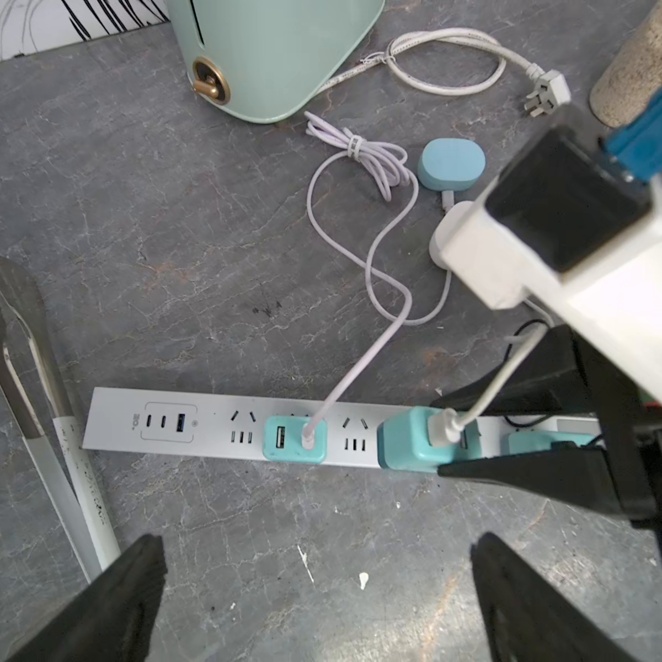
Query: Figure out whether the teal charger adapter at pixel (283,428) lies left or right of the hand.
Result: left
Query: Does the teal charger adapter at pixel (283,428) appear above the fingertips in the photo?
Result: yes
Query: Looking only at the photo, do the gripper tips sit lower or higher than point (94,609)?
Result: higher
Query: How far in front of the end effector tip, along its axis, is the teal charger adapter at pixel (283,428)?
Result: 12.2 centimetres
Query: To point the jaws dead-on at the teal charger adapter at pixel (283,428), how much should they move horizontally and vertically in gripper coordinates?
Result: left 2.1 centimetres, down 6.8 centimetres
